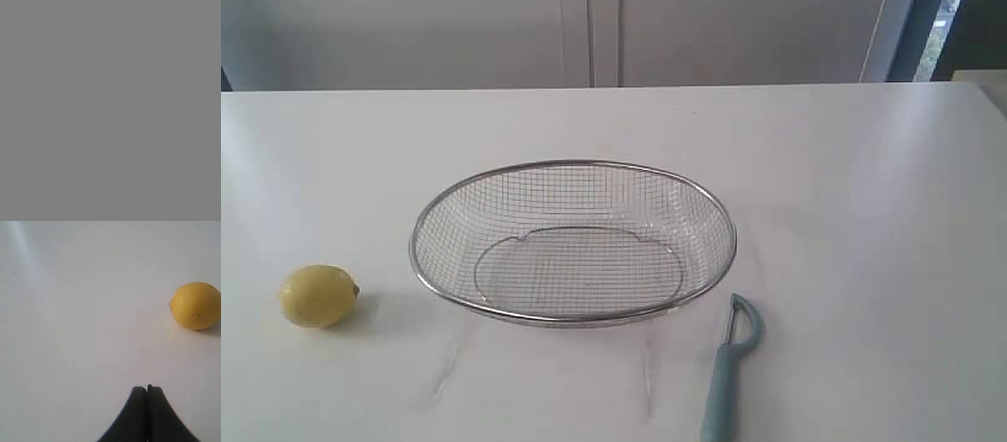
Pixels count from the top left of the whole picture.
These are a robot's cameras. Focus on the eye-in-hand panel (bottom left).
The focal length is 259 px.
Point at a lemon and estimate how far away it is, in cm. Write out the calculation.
Pixel: (197, 305)
Edge pixels: (186, 284), (209, 328)
Size in pixels = sqrt((209 - 186)^2 + (328 - 284)^2) = 50 px
True size ≈ 5.7 cm
Depth = focal length * true size / size in pixels = 259 * 5.7 / 50 = 29.5 cm
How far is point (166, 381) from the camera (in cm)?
26.7
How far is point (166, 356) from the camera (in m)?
0.291
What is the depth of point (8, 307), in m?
0.369
